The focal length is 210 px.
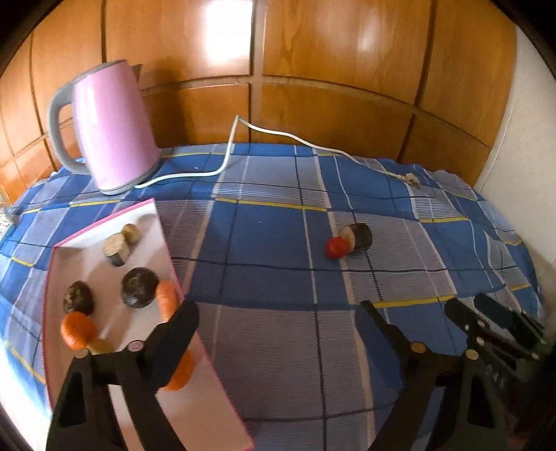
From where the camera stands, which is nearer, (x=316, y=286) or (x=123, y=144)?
(x=316, y=286)

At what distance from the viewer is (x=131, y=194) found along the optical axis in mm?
300

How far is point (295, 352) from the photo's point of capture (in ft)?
0.55

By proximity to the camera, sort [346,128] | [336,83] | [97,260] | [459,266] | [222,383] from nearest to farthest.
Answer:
1. [222,383]
2. [97,260]
3. [459,266]
4. [336,83]
5. [346,128]

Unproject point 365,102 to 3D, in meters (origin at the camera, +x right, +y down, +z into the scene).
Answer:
(0.199, -0.309, 0.370)

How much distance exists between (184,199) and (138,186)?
4.44 inches

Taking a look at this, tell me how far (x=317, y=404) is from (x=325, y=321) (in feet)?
0.27

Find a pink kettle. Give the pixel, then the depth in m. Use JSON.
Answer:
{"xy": [115, 128], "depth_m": 0.231}

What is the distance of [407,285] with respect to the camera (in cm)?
22.3

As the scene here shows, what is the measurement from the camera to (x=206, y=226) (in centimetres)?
25.9

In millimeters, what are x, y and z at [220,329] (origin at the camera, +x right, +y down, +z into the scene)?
(-50, 79, 175)

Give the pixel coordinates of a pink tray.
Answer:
[160,240]

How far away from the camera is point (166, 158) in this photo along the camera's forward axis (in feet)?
1.25

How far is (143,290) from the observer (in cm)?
16.7

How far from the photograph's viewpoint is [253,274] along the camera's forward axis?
0.724 ft

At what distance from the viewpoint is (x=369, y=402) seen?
131 millimetres

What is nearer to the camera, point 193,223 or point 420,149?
point 193,223

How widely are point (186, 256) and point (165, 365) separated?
6.80 inches

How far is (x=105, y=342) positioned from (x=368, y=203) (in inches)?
15.90
